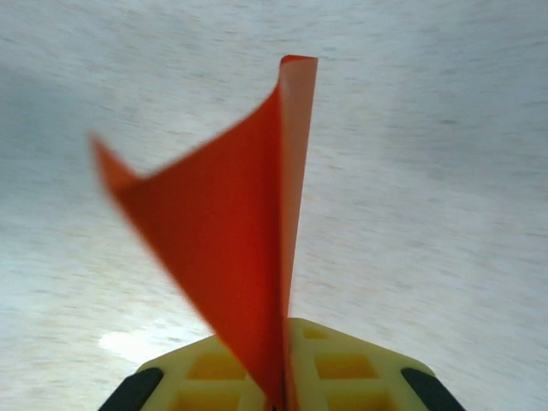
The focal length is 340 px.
From the viewpoint of this photo, the spot at (x=493, y=40) is 26 cm away.
From where the picture was taken, the spot at (x=80, y=39) is about 29 cm away.
The distance of the spot at (x=402, y=309) from the spot at (x=80, y=39) is about 35 cm.
The photo places the spot at (x=402, y=309) at a depth of 25 cm.
